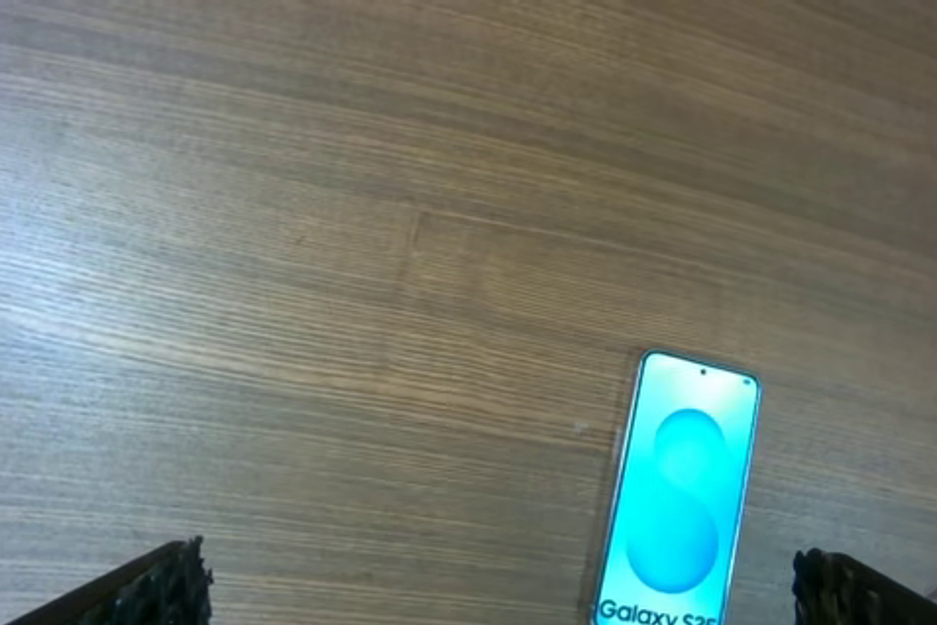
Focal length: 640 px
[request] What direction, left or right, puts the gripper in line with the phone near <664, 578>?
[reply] right
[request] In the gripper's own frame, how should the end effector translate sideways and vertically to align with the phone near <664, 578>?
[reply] right: 0.076 m, down: 0.172 m
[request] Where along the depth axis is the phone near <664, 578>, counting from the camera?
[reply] 0.323 m
